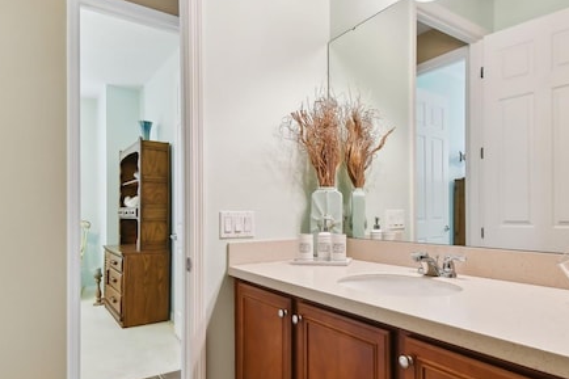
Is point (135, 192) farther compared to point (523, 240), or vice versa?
point (135, 192)

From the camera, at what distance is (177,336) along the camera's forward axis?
10.9ft

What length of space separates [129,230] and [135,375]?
8.03 feet

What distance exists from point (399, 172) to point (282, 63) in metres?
0.74

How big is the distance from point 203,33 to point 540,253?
1459 mm

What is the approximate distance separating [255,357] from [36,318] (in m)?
1.54

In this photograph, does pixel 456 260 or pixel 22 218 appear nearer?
pixel 456 260

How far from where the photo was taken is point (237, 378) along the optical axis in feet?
5.06

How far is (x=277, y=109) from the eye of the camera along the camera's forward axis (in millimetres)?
1760

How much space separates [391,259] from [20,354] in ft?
6.90

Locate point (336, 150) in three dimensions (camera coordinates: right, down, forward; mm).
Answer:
(248, -180, 1749)

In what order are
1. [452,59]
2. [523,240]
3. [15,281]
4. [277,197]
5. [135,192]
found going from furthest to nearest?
[135,192], [15,281], [277,197], [452,59], [523,240]

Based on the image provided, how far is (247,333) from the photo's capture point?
4.84 feet

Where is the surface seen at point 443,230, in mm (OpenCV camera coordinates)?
(619, 158, 1395)

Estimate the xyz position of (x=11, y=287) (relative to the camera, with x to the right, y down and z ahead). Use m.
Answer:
(-1.48, 0.55, 2.22)

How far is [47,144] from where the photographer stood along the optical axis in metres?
2.37

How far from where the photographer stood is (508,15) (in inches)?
48.5

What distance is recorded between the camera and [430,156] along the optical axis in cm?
150

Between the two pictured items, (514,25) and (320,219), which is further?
(320,219)

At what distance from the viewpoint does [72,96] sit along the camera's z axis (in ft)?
7.98

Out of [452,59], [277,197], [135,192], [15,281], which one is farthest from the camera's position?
[135,192]

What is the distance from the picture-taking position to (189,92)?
1544 mm

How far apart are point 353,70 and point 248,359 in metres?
1.40
